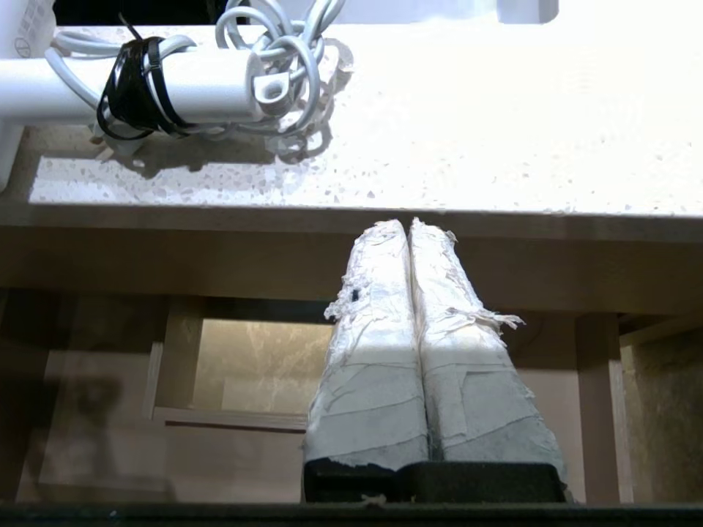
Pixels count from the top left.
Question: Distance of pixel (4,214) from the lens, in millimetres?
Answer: ~307 millimetres.

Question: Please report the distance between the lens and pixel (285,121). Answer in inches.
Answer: ~10.3 inches.

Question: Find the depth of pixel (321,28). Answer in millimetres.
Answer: ~248 millimetres.

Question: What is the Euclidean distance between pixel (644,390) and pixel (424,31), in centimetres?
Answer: ~76.2 centimetres.

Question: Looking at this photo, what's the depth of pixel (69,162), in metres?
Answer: ~0.293 metres.

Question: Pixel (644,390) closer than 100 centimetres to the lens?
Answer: Yes.

